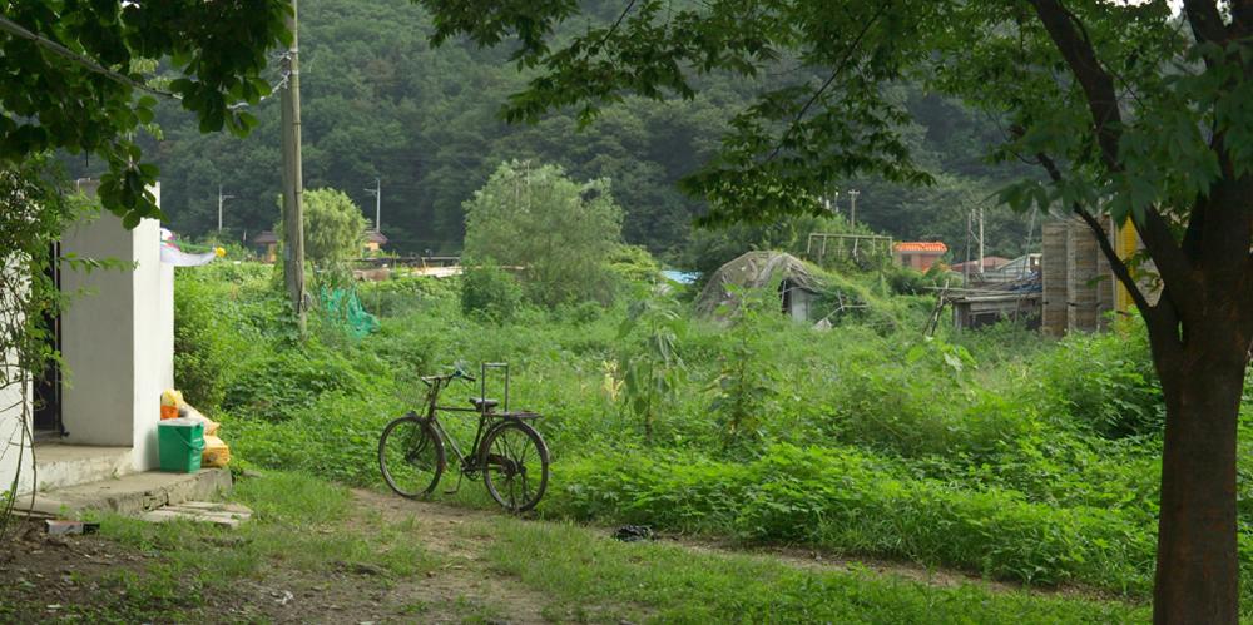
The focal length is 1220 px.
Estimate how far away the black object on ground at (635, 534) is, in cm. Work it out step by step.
Opposite edges: (612, 533), (654, 533)
Actual span ≈ 30.4 cm
Span in pixels = 654 - 612 = 42 px
Distance = focal length · actual span / span in pixels = 1220 · 30.4 / 42 = 883.0 cm
